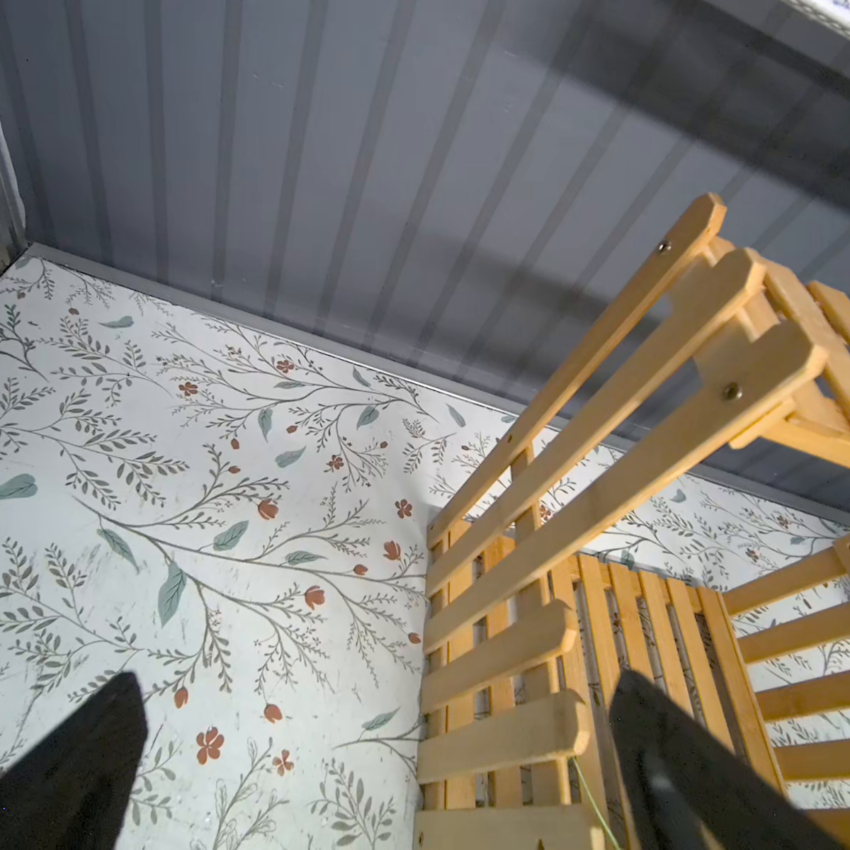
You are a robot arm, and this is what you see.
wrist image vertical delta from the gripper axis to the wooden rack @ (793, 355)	up by 4.2 centimeters
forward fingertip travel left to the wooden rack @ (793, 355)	6.9 centimeters
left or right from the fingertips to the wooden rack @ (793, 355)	right
